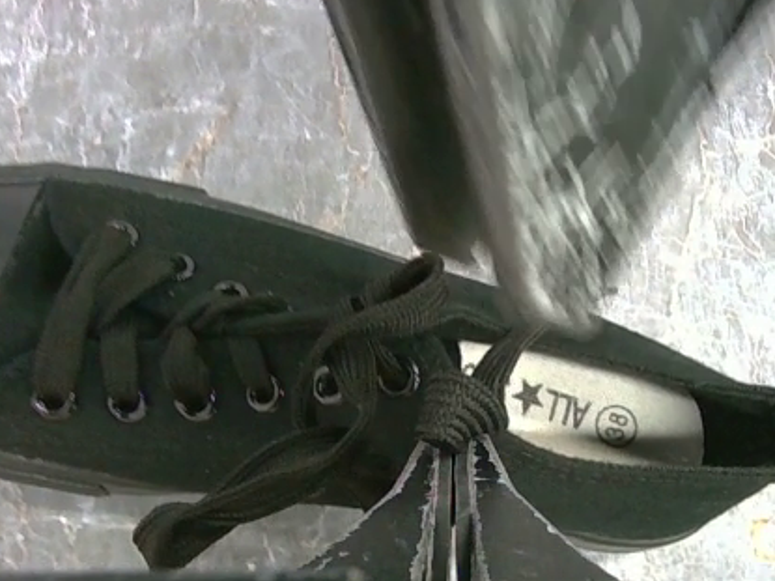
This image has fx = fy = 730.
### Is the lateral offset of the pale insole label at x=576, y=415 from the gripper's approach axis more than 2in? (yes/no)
yes

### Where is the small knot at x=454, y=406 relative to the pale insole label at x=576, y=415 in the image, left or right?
left

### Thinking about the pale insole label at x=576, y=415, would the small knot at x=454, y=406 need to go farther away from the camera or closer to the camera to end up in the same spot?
farther

